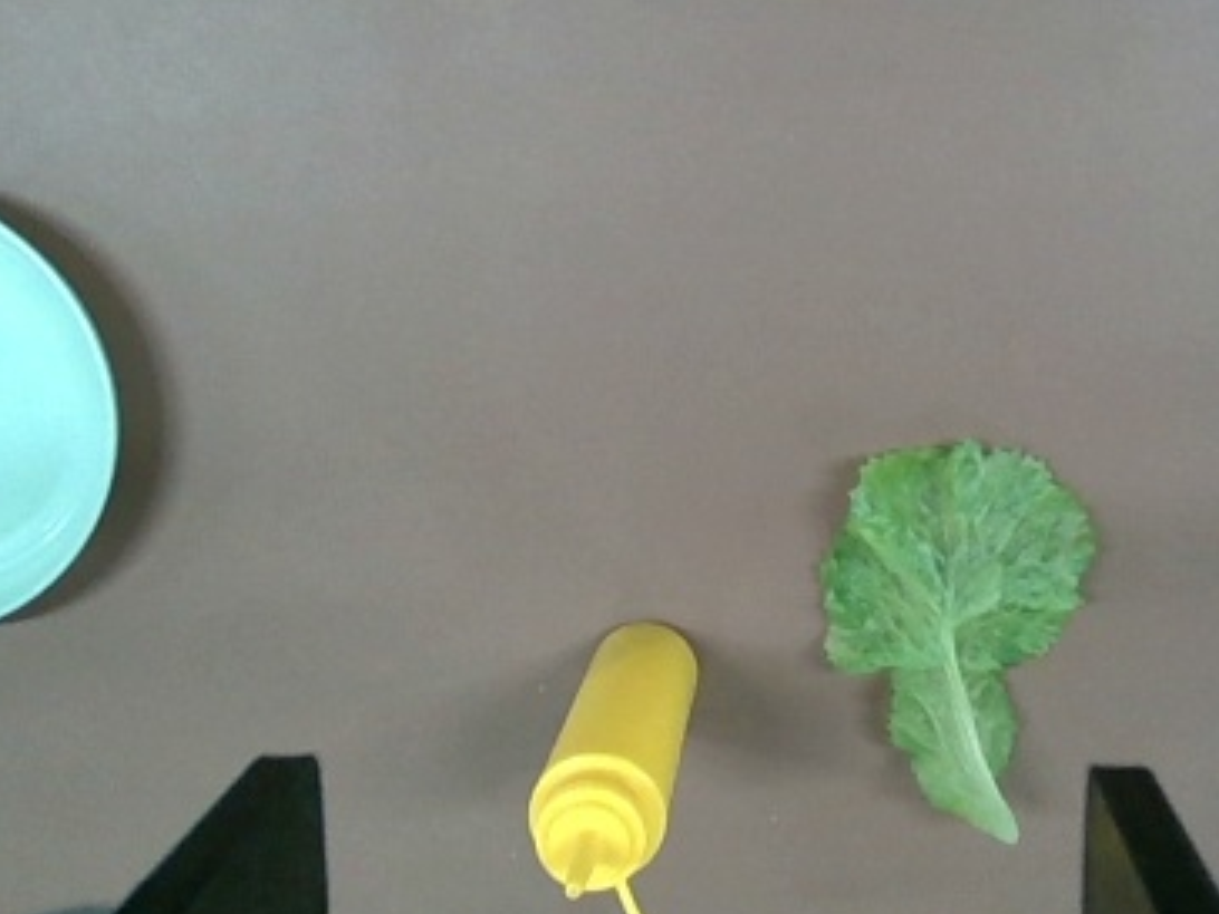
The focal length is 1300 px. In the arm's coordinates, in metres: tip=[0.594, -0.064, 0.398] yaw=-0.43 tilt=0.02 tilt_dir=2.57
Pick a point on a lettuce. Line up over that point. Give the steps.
Lettuce: at (952, 584)
Going straight down, the gripper lands at: (783, 357)
Offset right in the picture ≈ 0.071 m
Offset up in the picture ≈ -0.096 m
Picture right, in the arm's axes = (cos(yaw), sin(yaw)) = (cos(-0.43), sin(-0.43)) = (0.909, -0.417)
Picture up, in the arm's axes = (-sin(yaw), cos(yaw)) = (0.417, 0.909)
Move = offset right × picture right + offset up × picture up = 0.071 × (0.909, -0.417) + (-0.096) × (0.417, 0.909) = (0.025, -0.117) m
New position = tip + move = (0.594, -0.064) + (0.025, -0.117) = (0.619, -0.181) m
Distance to move = √(0.025² + (-0.117)²) = 0.120 m
Lined up before moving (within 0.02 m)? 0.120 ≥ 0.02, so no
